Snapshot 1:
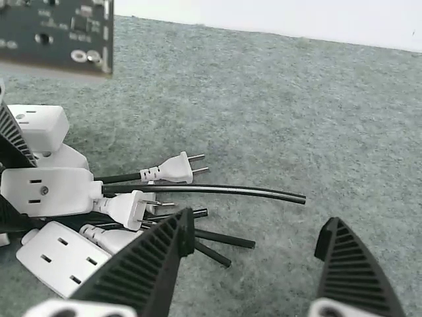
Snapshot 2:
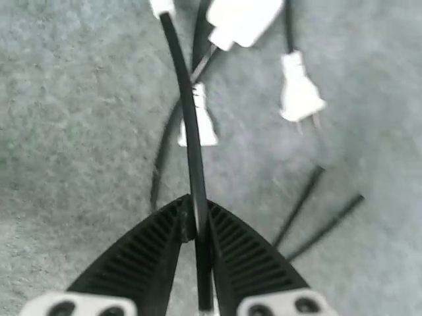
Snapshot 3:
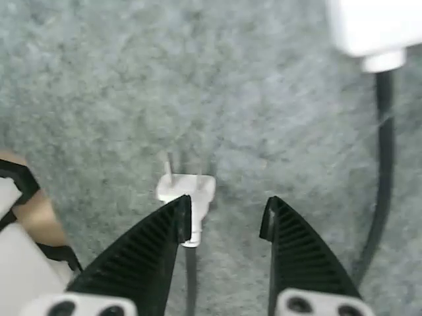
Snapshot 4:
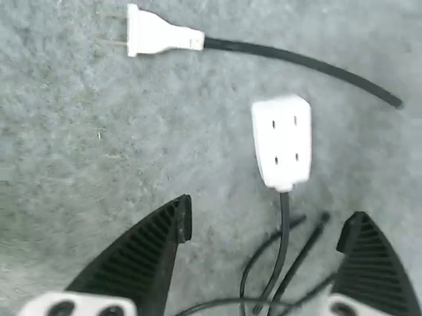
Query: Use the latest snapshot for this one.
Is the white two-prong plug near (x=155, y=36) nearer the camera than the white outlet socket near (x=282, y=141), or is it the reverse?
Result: The white two-prong plug.
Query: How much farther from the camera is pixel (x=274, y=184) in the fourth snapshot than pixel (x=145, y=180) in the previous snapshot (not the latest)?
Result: 6.0 cm.
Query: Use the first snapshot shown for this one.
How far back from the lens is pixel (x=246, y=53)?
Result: About 32.9 cm.
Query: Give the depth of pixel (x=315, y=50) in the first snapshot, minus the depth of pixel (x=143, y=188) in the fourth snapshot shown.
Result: 14.7 cm.
